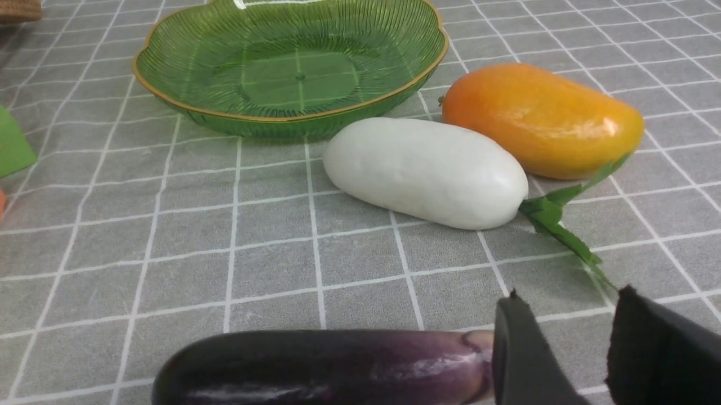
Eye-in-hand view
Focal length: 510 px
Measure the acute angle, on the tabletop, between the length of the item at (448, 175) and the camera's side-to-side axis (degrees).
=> 20°
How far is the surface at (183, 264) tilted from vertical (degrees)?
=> 90°
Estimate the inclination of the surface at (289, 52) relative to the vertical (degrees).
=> 85°
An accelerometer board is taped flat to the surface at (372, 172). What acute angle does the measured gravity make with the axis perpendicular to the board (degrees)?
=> 51°
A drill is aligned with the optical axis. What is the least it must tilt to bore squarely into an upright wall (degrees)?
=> 42°
